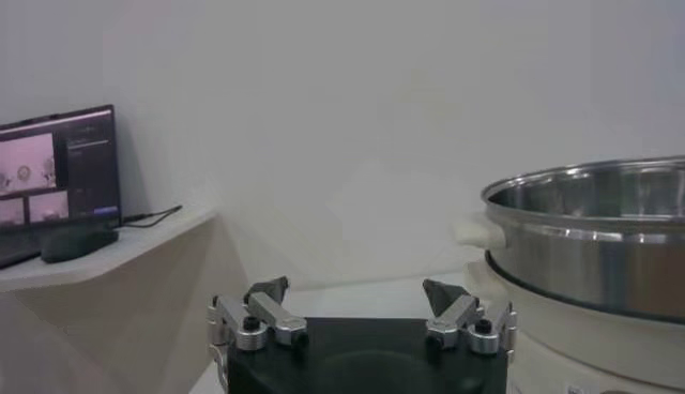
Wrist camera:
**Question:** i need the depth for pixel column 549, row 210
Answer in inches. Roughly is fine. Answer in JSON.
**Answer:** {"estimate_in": 18}

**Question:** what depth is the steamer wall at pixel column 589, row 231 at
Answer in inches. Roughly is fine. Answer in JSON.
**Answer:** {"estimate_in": 11}

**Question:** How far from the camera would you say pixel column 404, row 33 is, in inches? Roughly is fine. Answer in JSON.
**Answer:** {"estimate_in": 27}

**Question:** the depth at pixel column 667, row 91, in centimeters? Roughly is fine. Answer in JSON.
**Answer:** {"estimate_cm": 62}

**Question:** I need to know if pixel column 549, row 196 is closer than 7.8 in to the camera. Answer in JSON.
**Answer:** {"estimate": false}

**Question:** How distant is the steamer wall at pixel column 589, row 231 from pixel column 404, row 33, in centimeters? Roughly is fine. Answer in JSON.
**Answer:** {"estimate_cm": 55}

